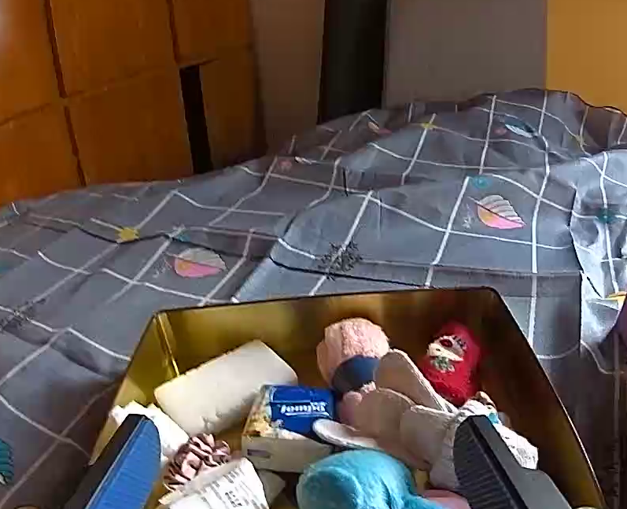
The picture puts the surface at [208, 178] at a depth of 74.8 cm.
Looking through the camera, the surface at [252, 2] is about 139.8 cm away.
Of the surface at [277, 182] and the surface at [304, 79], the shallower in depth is the surface at [277, 182].
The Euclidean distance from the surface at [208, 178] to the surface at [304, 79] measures 85.2 cm.
